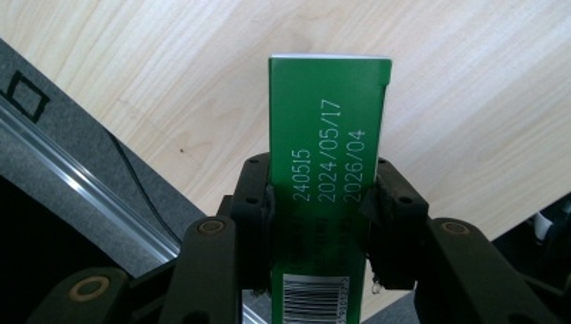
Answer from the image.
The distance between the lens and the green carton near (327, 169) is 8.6cm.
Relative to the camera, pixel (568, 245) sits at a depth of 32.1cm.
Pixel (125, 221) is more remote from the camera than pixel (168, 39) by 83.8cm.
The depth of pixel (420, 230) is 7.6cm.
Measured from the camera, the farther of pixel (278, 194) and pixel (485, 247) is pixel (278, 194).
